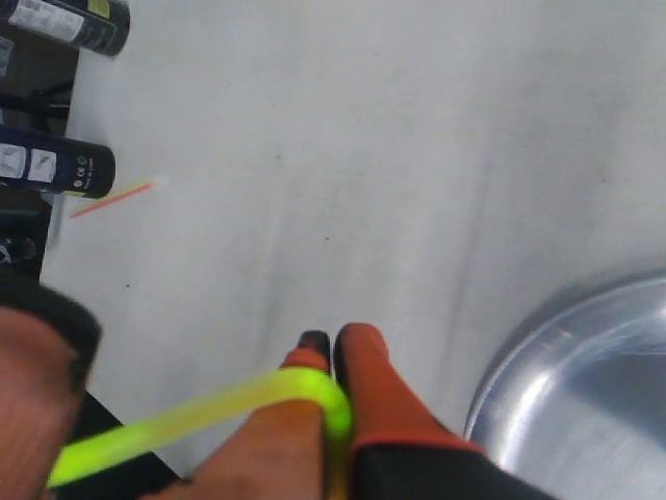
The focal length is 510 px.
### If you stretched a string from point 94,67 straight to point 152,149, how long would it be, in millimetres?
Just about 172 millimetres.

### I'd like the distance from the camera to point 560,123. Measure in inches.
I'd say 10.8 inches.

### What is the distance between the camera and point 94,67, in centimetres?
Approximately 60.7 centimetres.

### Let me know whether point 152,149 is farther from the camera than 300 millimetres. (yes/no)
yes

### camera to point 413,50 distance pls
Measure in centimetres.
Approximately 33.3 centimetres.

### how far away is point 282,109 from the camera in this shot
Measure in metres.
Around 0.406 metres.

